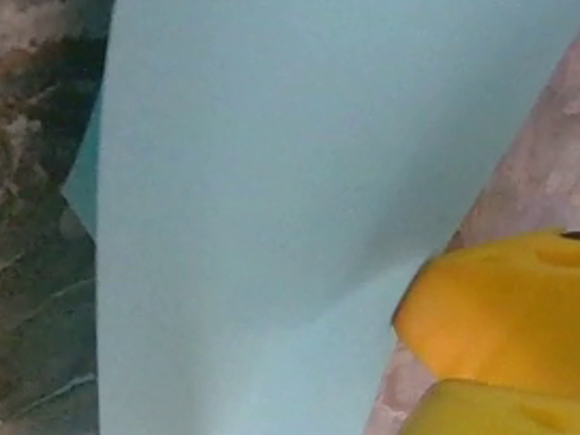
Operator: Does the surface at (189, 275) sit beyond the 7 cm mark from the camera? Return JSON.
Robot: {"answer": true}
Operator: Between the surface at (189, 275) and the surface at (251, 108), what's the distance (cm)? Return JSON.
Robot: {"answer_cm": 1.8}
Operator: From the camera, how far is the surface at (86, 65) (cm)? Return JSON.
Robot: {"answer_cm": 6.6}
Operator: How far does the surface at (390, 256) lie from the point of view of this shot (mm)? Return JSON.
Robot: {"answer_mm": 134}
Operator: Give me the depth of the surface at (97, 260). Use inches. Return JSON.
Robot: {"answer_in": 2.9}
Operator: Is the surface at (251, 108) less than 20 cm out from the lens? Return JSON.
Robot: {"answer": true}
